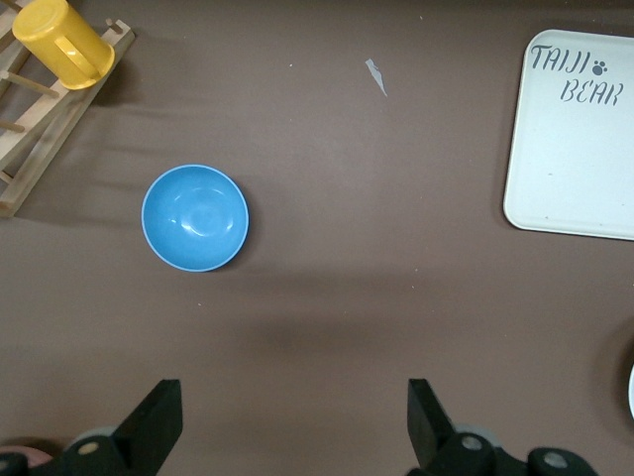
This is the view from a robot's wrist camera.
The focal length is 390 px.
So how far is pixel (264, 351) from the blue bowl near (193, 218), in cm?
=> 21.2 centimeters or so.
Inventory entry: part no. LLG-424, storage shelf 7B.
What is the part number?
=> LLG-424
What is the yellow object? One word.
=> Mug
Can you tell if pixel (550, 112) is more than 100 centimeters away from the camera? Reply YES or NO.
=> NO
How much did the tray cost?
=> Can't tell from the photo.
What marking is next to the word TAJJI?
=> There is a small dark paw print next to it.
